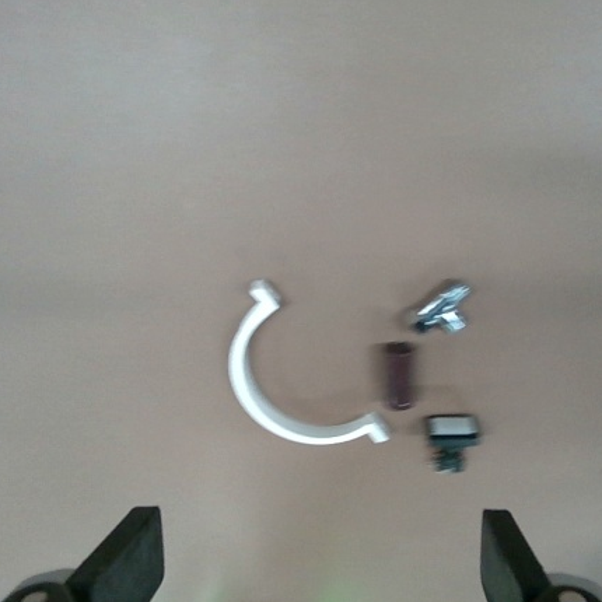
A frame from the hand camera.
Input: lateral delta fingertips to the white curved plastic clip @ x=275, y=420
In centimeters, please. Format: JSON Count left as positive.
Output: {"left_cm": 7.2}
Input: Advance the TCP 48 cm along its approach direction: would it remain short of the white curved plastic clip @ x=275, y=420? Format: JSON
Output: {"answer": false}
